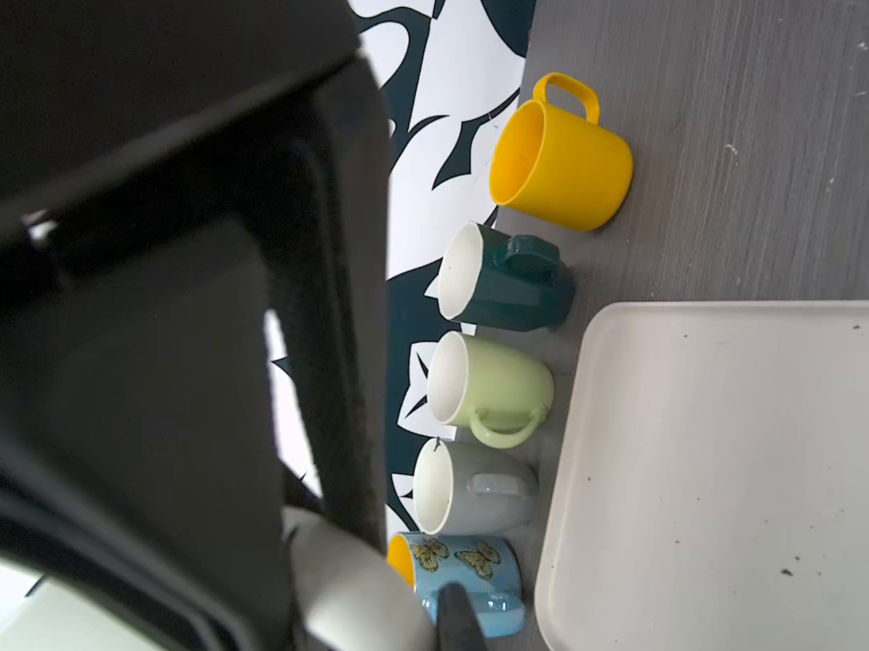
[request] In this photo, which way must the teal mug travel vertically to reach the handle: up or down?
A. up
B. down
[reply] B
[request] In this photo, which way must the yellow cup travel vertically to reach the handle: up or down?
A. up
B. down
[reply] B
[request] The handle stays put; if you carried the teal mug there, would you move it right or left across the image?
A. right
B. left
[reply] B
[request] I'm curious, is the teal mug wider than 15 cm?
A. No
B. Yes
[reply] A
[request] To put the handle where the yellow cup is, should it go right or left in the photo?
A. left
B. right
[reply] B
